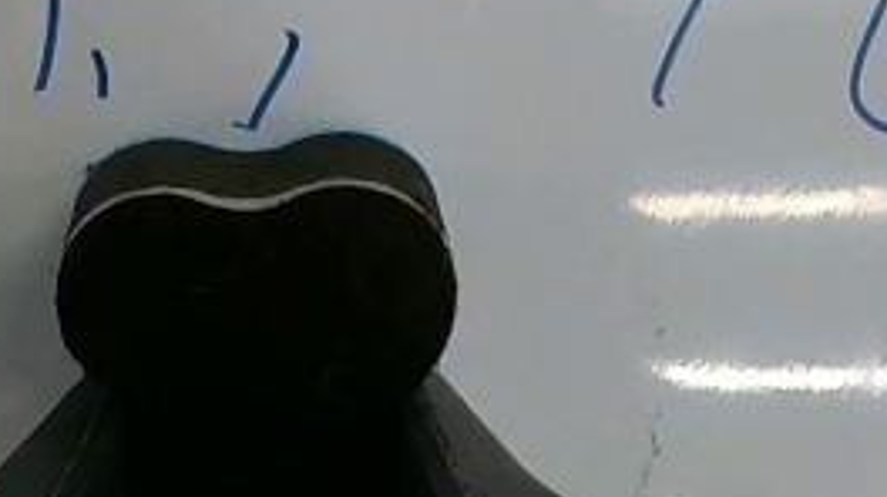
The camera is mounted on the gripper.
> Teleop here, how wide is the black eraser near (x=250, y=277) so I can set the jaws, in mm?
Approx. 27 millimeters.
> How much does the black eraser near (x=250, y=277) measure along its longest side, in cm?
Approx. 3.9 centimeters.
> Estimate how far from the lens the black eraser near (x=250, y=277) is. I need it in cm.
Approx. 13.2 centimeters.
